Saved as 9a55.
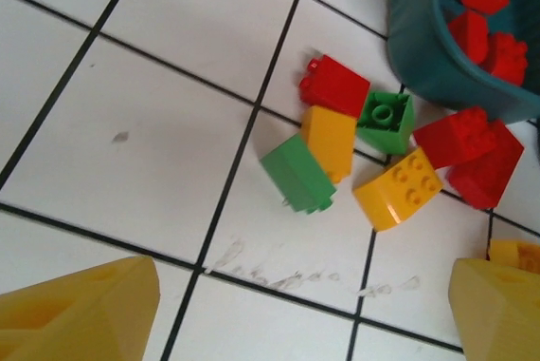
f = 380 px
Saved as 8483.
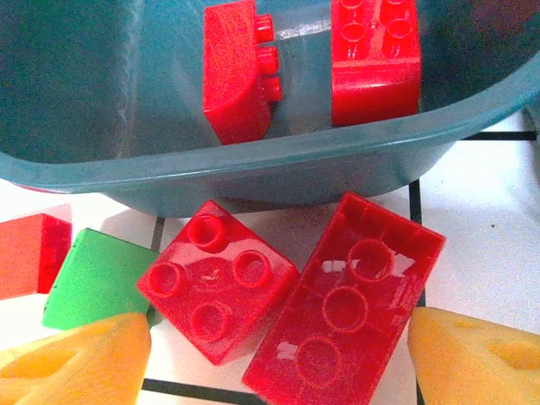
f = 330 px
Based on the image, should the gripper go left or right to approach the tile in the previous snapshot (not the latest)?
left
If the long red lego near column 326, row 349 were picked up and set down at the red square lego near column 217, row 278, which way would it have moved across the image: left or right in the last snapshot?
left
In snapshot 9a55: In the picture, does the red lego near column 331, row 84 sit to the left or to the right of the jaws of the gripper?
right
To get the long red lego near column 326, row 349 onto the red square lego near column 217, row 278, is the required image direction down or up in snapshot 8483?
up
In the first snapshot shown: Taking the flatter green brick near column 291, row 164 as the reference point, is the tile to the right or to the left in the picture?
left
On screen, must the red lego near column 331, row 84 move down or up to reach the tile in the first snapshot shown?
down
